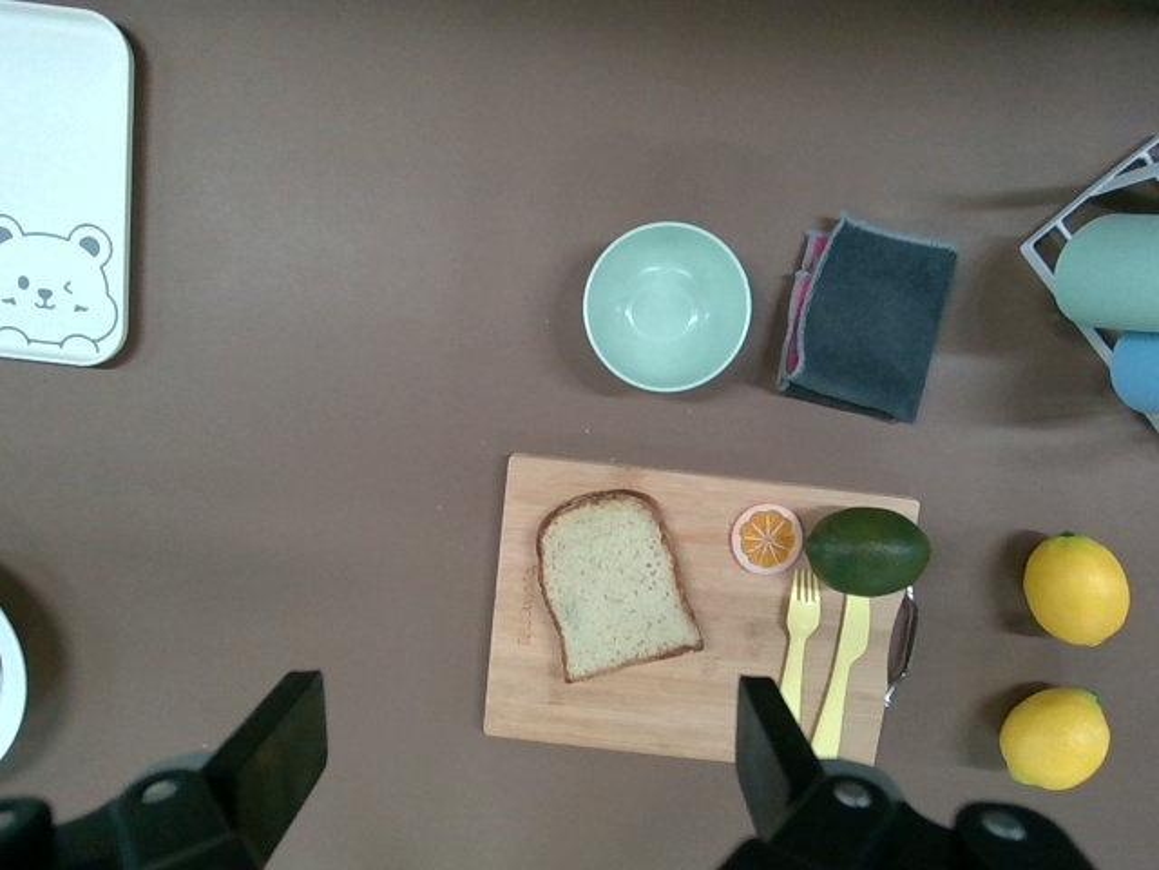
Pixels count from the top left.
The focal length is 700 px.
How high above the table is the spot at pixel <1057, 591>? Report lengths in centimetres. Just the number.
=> 4.7
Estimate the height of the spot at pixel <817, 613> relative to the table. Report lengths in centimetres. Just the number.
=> 2.1
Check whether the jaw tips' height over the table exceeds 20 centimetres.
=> Yes.
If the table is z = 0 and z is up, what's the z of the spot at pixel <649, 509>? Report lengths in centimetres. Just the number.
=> 1.5
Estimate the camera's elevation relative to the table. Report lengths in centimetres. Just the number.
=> 56.8
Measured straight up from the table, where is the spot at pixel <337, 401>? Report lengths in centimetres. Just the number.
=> 0.0
